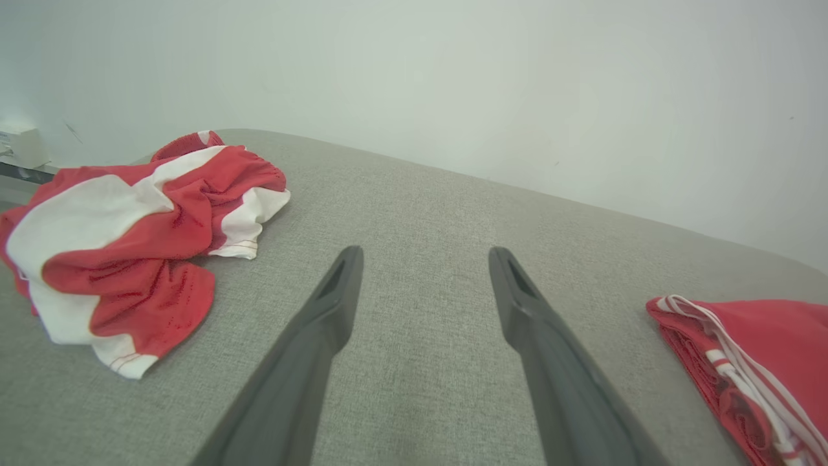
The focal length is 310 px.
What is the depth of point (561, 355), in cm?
6.8
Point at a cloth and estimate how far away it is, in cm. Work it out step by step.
Position in the image: (107, 230)
Opposite edges: (88, 167), (210, 306)
Apparent size = √((210 − 88)² + (306 − 167)²) = 185 px
Actual size ≈ 10.5 cm
Distance = focal length × actual size ÷ apparent size = 310 × 10.5 ÷ 185 = 17.6 cm
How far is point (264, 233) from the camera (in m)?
0.247
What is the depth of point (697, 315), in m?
0.218
